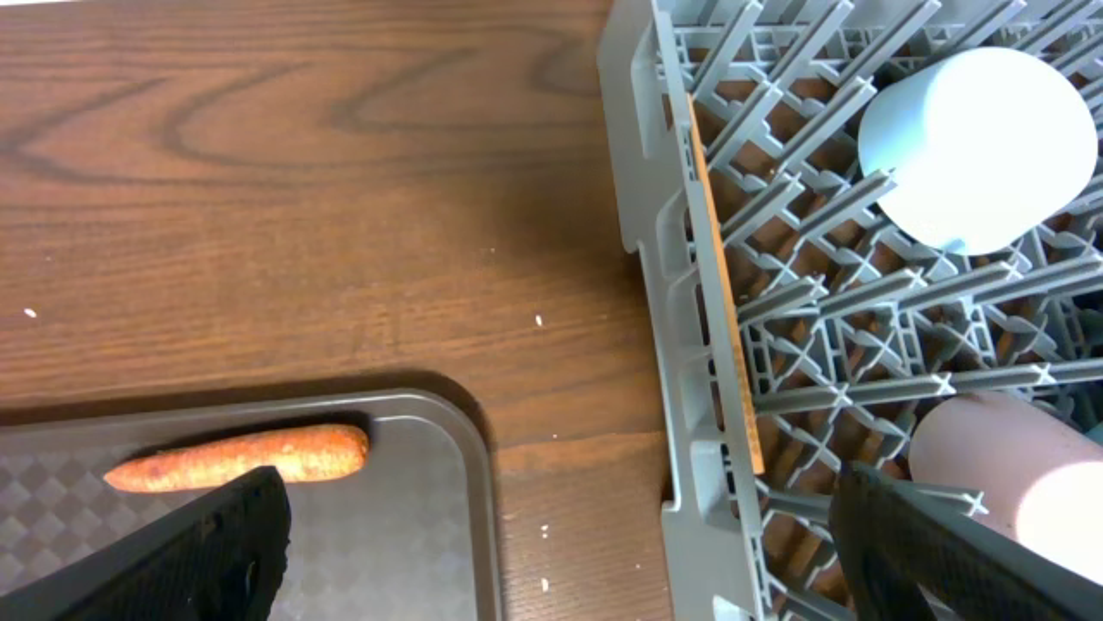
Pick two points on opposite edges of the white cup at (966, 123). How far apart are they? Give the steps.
Real span ≈ 10.2 cm
Opposite edges: (937, 64), (1022, 234)
Span in pixels = √((1022 - 937)² + (234 - 64)²) = 190 px
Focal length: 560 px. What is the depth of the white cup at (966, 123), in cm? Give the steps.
Distance from the camera = focal length · real span / span in pixels = 560 · 10.2 / 190 = 30.1 cm
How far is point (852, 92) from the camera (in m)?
0.303
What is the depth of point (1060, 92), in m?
0.297
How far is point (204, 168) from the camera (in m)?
0.347
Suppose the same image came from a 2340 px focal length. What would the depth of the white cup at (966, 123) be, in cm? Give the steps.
Distance from the camera = focal length · real span / span in pixels = 2340 · 10.2 / 190 = 125.6 cm
